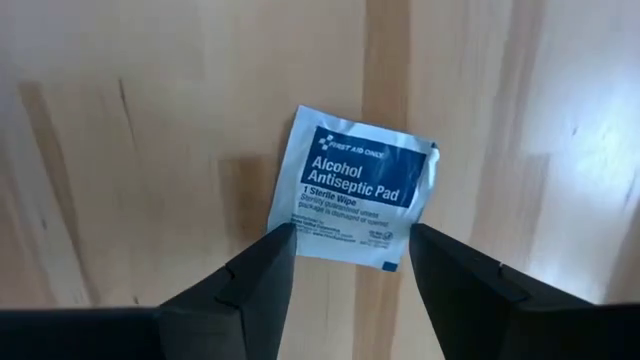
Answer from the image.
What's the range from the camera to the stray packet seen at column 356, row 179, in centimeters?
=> Close to 10.2 cm.
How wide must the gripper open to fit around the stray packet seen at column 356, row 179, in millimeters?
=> 49 mm
